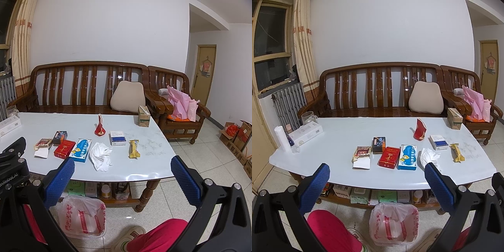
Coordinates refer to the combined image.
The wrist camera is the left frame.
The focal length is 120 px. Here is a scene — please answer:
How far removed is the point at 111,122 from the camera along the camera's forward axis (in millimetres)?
668

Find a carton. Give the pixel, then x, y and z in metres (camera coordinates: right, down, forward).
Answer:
(143, 116), at (0.094, -0.049, 0.618)

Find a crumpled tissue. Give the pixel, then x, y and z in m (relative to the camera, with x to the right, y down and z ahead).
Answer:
(101, 156), at (-0.082, 0.102, 0.386)

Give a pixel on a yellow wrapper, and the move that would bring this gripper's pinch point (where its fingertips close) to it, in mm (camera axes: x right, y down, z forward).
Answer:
[134, 148], offset (32, 51, 309)

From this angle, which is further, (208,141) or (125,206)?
(208,141)

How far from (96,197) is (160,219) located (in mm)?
477

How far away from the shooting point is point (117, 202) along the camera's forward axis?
1.907ft

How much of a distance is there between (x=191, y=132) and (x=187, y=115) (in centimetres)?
30.4

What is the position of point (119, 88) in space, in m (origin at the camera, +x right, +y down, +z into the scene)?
(-0.076, -0.459, 1.404)

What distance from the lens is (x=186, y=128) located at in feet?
4.24

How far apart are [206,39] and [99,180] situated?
12.394 ft

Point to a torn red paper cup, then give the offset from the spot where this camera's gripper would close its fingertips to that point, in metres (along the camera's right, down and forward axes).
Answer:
(100, 125), offset (-0.110, -0.038, 0.391)

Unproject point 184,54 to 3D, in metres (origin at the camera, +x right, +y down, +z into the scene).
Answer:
(0.944, -1.136, 1.477)

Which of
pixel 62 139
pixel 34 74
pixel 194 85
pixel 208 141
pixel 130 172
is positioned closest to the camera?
pixel 130 172

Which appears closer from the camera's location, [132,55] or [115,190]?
[115,190]

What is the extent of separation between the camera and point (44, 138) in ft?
1.42

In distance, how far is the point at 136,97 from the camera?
4.454 ft

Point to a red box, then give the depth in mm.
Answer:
(64,148), 403 mm

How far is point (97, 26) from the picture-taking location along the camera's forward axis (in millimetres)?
1152

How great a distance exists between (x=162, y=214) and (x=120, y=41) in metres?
1.92

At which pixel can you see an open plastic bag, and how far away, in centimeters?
(82, 216), 55.7 centimeters

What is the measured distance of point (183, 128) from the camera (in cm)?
127.8

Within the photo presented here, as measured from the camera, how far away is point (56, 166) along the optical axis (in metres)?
0.35
